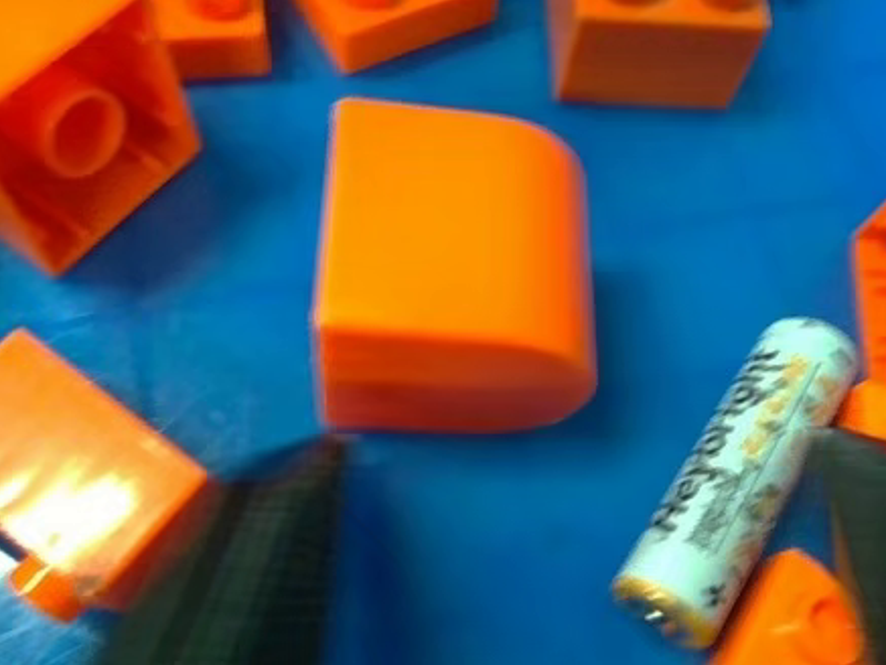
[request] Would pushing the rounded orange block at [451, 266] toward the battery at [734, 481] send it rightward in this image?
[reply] yes
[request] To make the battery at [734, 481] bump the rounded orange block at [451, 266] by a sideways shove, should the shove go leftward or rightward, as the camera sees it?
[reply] leftward
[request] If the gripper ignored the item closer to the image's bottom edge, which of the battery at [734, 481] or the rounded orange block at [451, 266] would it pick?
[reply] the rounded orange block
